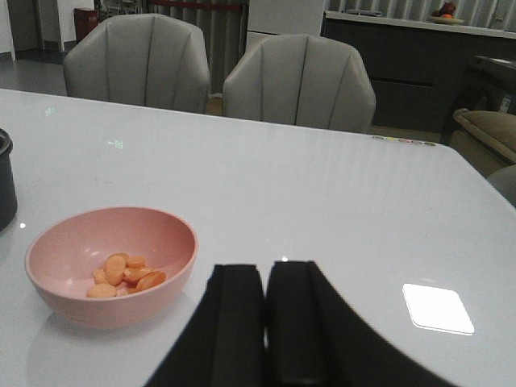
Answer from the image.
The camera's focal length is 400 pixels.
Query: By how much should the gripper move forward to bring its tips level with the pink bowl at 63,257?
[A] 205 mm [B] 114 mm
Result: A
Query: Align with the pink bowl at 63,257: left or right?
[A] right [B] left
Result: B
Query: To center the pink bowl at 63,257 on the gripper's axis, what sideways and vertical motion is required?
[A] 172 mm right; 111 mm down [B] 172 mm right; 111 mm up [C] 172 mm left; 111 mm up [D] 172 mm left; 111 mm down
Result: D
